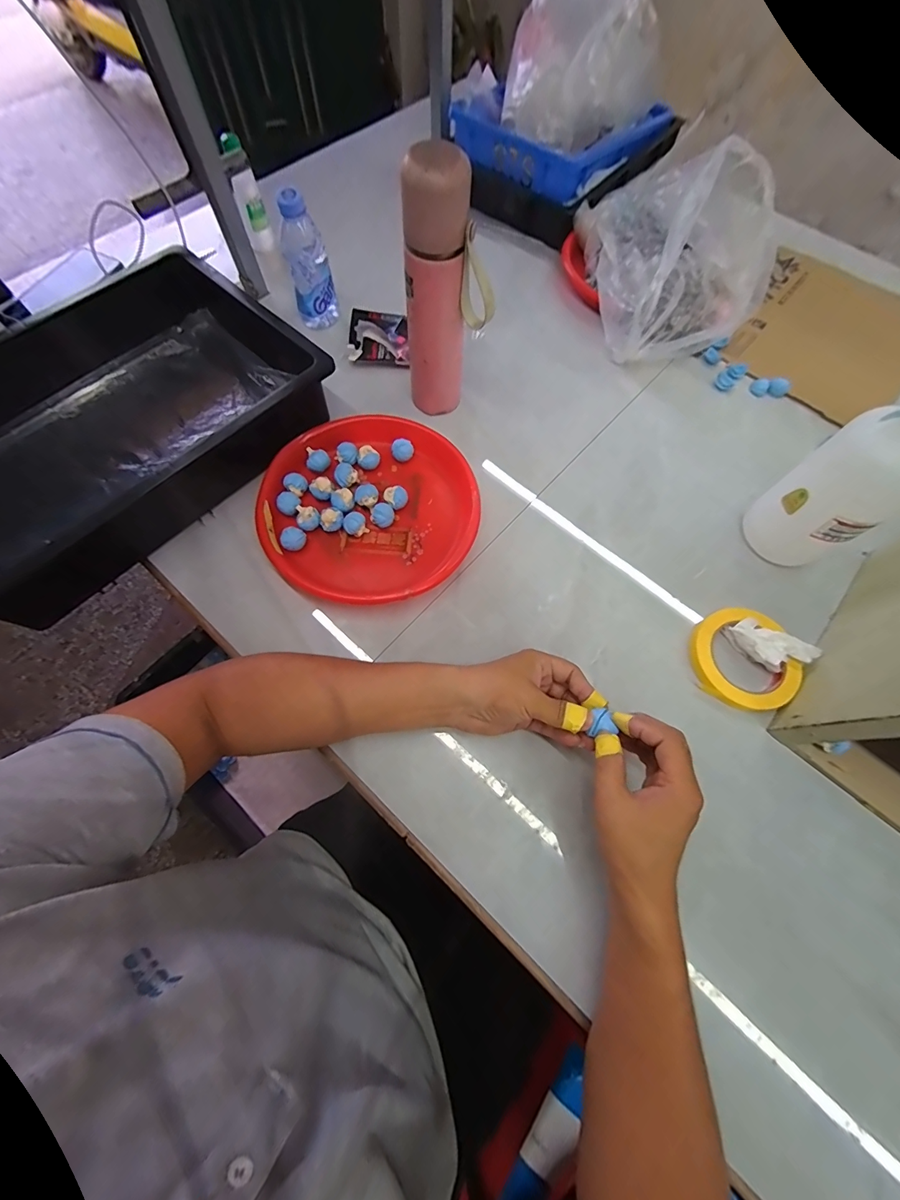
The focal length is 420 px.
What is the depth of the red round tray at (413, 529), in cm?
51.1
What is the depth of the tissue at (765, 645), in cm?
45.9
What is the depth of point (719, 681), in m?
0.447
